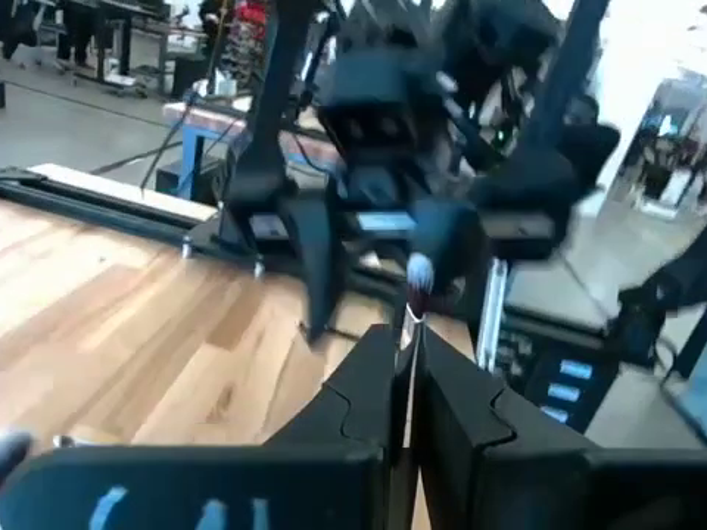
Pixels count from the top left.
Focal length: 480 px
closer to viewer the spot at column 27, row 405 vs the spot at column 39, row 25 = the spot at column 27, row 405
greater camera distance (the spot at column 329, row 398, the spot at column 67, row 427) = the spot at column 67, row 427
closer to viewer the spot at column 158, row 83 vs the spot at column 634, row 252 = the spot at column 634, row 252
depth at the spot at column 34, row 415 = 0.378 m
